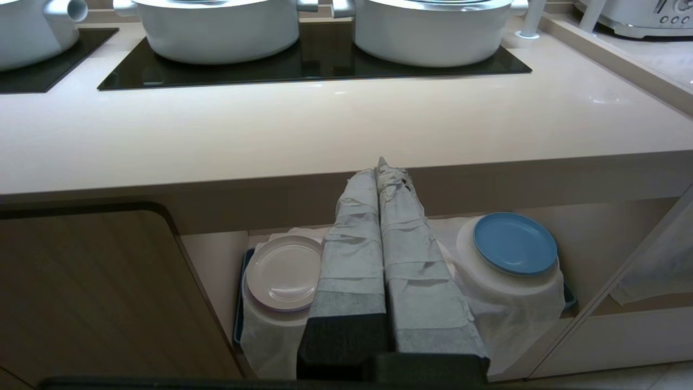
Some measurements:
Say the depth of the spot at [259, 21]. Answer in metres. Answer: I'd say 0.630 metres.
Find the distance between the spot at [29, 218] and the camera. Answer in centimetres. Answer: That's 41.5 centimetres.
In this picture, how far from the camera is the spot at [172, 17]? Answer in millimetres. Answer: About 592 millimetres from the camera.
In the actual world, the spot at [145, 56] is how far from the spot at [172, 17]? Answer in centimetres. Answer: The distance is about 15.2 centimetres.
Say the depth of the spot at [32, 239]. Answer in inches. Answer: The spot at [32, 239] sits about 17.2 inches away.
